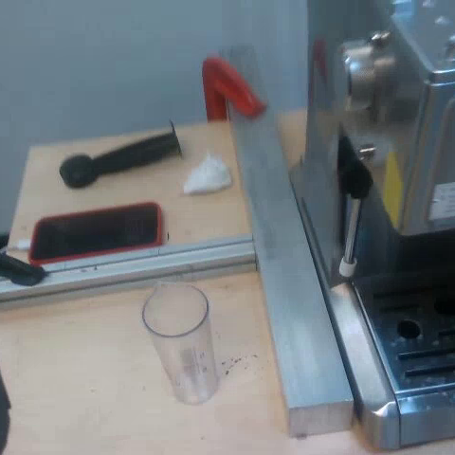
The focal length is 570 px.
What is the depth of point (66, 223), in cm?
67.6
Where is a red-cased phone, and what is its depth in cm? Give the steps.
Location: (98, 232)
Endpoints: (31, 241), (162, 223)
Size in the image = √((162 - 31)² + (241 - 223)²) = 132 px
Actual size ≈ 15.1 cm
Depth = focal length · actual size / size in the image = 570 · 15.1 / 132 = 65.2 cm
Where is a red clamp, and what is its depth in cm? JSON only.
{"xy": [230, 85], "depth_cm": 74.1}
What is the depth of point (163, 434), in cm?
49.5
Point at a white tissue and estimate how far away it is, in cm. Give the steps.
Location: (209, 175)
Endpoints: (193, 195), (225, 163)
Size in the image = √((225 - 193)² + (195 - 163)²) = 45 px
Actual size ≈ 5.4 cm
Depth = focal length · actual size / size in the image = 570 · 5.4 / 45 = 68.4 cm
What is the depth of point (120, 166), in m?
0.740
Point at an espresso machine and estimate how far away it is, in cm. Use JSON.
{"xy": [434, 142], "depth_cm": 27.4}
